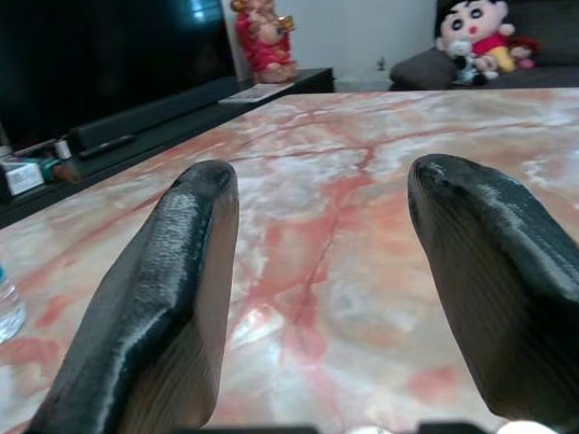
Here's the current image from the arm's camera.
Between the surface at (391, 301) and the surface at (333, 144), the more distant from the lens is the surface at (333, 144).
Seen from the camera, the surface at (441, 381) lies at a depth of 23 cm.
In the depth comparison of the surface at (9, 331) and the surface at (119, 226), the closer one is the surface at (9, 331).
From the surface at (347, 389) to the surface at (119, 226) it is 33 cm.
